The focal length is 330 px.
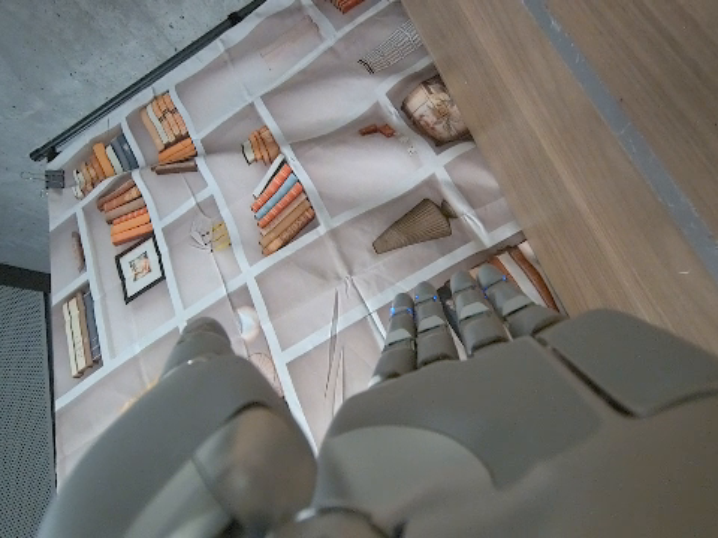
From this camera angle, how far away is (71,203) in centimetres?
80.2

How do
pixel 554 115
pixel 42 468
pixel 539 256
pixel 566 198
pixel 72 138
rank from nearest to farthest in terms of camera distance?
pixel 554 115 → pixel 566 198 → pixel 539 256 → pixel 72 138 → pixel 42 468

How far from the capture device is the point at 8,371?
1.202 m

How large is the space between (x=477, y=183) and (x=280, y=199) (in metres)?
0.342

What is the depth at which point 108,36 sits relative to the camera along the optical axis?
80.1 centimetres

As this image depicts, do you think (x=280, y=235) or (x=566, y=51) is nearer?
(x=566, y=51)

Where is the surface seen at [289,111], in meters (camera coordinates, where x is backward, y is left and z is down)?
(-0.671, 0.132, -0.282)

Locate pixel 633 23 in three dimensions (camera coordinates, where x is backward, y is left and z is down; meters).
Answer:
(-0.178, -0.155, -0.128)

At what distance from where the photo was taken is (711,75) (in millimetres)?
148

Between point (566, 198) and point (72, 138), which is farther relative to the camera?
point (72, 138)

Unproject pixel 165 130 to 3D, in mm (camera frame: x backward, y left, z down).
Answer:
(-787, 423, -280)

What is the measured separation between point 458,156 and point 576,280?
10.29 inches

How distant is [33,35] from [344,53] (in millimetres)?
655

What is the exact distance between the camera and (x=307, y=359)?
50.0 centimetres

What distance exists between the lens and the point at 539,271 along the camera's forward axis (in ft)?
1.439

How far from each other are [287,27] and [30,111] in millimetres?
664

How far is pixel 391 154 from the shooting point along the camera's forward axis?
22.16 inches

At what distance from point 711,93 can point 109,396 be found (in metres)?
0.800

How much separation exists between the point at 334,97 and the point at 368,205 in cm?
23.0

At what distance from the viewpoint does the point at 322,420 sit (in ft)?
1.528

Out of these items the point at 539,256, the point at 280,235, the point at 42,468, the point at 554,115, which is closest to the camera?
the point at 554,115

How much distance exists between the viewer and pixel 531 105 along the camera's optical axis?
1.035 ft

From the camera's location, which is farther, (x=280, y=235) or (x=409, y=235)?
(x=280, y=235)
